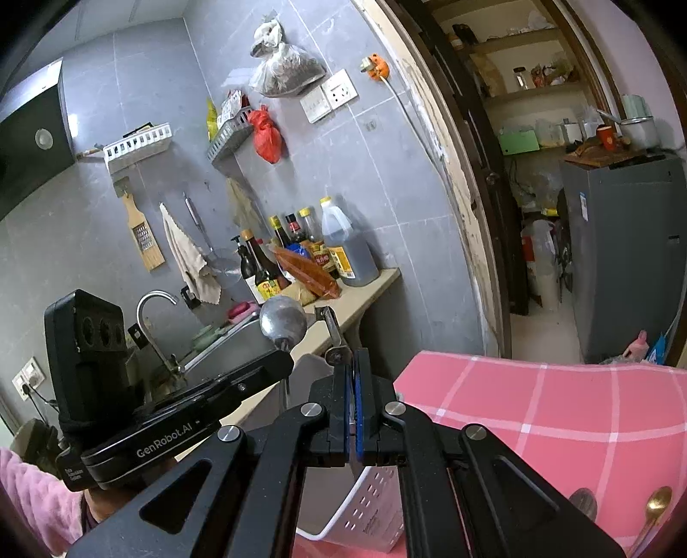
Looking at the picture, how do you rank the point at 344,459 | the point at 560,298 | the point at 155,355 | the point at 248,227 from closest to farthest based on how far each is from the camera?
the point at 344,459 < the point at 155,355 < the point at 248,227 < the point at 560,298

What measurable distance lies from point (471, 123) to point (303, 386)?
133.1 centimetres

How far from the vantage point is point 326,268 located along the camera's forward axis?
0.795m

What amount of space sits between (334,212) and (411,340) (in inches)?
18.58

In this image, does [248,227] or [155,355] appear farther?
[248,227]

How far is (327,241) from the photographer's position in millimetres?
718

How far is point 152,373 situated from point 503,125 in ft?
7.213

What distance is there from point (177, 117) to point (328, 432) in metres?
1.160

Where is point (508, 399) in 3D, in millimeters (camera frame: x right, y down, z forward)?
(179, 120, 231)

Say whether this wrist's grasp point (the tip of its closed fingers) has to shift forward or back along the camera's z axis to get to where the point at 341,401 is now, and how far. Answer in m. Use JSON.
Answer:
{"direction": "back", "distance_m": 0.047}

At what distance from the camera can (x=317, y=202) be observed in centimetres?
77.9

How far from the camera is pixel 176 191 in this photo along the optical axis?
758 mm

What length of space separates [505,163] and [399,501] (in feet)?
6.151

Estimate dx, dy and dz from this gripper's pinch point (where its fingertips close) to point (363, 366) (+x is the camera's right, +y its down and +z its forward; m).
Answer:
(0.006, -0.007, -0.030)

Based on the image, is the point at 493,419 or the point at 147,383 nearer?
the point at 493,419

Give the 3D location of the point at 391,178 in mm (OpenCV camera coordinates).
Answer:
(111, -264, 588)

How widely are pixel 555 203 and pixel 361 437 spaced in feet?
5.837

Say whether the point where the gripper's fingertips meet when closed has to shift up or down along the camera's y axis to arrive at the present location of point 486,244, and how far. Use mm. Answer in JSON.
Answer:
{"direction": "up", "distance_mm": 144}

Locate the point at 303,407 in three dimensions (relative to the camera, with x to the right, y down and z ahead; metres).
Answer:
(-0.013, 0.038, 0.078)

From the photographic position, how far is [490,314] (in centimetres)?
62.4

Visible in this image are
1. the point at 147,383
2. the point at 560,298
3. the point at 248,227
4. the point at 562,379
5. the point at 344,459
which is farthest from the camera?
the point at 560,298

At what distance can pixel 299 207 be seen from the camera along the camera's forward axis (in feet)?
2.751

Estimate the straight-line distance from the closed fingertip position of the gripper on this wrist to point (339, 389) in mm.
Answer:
41

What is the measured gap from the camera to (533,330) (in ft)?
3.821

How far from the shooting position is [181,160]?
75.9 cm

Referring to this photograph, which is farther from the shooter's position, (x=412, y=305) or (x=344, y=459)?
(x=412, y=305)

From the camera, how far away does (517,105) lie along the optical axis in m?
1.096
